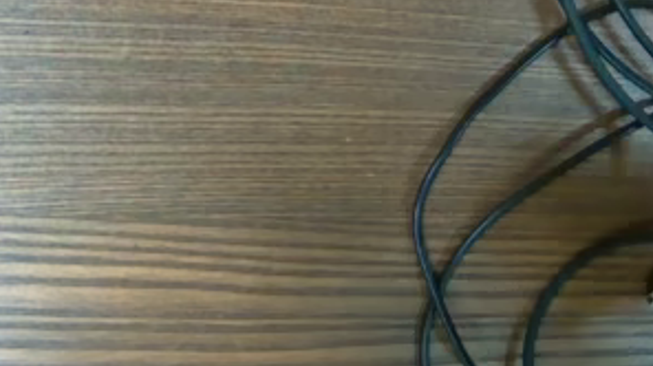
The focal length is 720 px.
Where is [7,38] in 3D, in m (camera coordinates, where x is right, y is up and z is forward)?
(-0.096, 0.043, 0.215)

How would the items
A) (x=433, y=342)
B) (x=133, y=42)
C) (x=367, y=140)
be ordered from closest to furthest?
1. (x=133, y=42)
2. (x=367, y=140)
3. (x=433, y=342)

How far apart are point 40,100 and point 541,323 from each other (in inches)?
7.76

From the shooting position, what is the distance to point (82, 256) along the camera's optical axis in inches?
9.28

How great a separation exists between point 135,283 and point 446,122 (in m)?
0.12

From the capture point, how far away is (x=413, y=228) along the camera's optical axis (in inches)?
10.06

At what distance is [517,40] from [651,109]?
0.209ft

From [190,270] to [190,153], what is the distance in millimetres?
40

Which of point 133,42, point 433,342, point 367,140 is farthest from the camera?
point 433,342

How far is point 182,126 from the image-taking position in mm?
232

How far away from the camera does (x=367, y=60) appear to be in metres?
0.24

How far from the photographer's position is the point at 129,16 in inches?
8.68

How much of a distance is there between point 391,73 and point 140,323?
120mm

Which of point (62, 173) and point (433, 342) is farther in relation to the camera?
point (433, 342)

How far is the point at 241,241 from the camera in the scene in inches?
9.66

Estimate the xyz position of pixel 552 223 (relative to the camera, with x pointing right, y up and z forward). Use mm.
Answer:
(85, -15, 268)

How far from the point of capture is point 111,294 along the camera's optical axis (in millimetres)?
241

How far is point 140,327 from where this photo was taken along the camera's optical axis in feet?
0.81

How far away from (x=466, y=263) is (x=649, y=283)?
0.08 metres

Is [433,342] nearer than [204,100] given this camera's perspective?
No

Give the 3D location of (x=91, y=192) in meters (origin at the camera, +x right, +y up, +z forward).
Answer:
(-0.075, -0.003, 0.231)

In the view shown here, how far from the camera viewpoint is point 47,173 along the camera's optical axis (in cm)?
22.7

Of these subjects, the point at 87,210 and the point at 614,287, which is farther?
the point at 614,287
